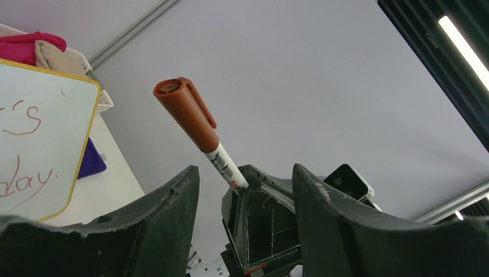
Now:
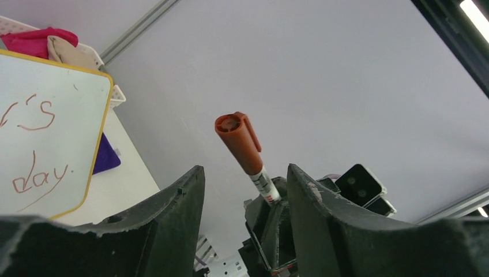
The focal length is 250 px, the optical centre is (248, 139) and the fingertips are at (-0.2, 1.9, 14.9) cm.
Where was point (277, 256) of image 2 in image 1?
[247, 252]
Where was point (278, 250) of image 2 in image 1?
[248, 245]
